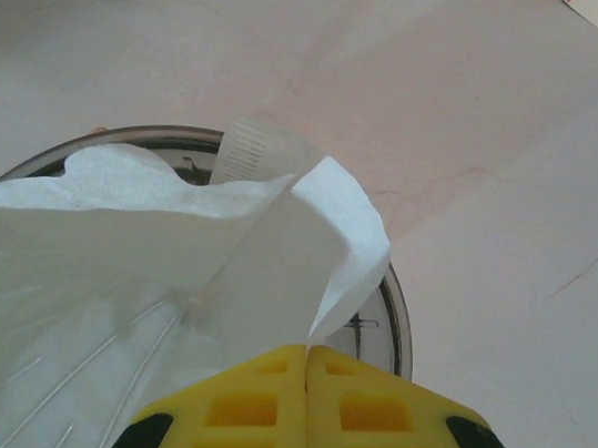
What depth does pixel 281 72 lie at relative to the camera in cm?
25.0

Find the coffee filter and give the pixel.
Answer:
(115, 267)

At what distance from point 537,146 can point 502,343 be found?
130 millimetres

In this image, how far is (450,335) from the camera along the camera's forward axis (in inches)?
11.06

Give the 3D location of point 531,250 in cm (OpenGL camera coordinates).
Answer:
(15.3, -1.7, -28.3)

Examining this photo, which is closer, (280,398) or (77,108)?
(280,398)

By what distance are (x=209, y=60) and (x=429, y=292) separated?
0.633ft

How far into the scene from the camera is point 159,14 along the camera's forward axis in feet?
0.78

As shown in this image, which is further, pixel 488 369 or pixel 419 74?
pixel 488 369

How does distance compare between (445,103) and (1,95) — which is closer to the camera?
(1,95)

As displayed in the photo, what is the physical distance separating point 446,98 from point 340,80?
0.07m

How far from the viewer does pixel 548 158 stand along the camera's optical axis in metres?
0.28

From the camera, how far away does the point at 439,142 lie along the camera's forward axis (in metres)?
0.27

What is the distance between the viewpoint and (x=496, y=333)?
11.24 inches

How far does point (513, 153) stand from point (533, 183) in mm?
24

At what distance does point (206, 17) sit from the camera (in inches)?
9.50

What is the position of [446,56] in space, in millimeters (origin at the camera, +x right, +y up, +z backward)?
(91, 103, -263)

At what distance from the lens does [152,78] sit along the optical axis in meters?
0.24
